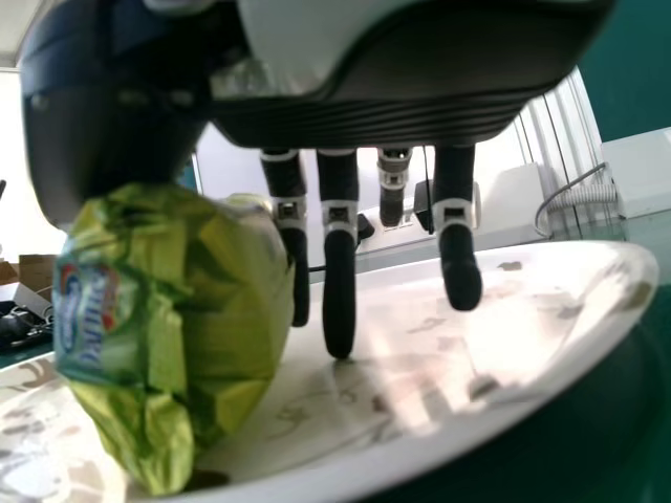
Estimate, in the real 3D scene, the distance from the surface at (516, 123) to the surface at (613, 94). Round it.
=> 15 cm
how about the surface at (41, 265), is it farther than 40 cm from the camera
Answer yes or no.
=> Yes
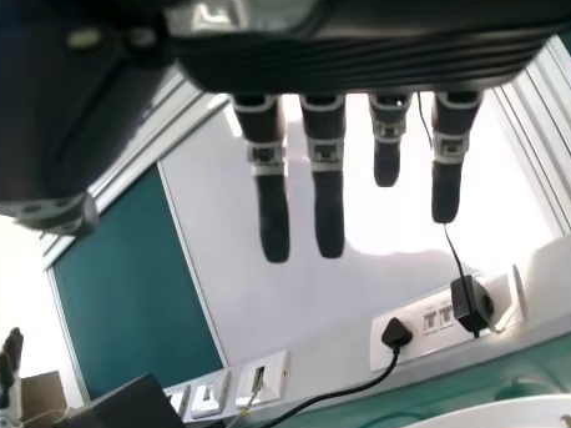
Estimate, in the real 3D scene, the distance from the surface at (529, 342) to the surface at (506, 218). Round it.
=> 18 cm
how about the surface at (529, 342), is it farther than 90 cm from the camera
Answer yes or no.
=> No
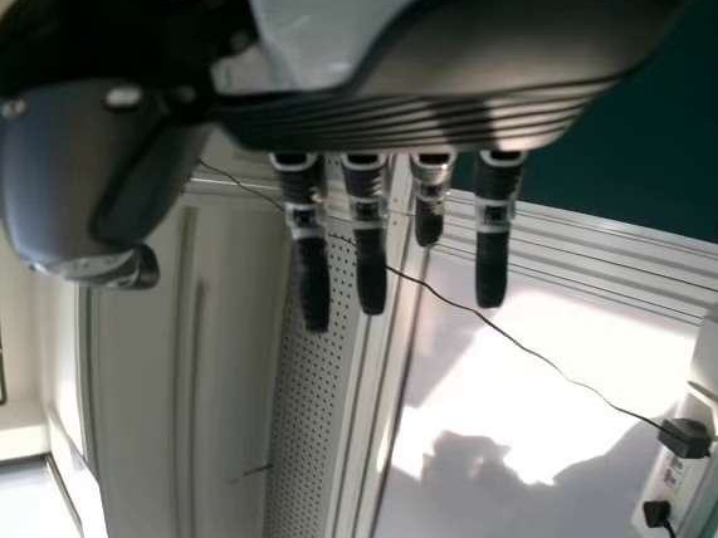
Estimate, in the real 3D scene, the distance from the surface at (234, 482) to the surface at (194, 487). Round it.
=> 11 cm
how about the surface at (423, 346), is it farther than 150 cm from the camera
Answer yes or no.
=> No
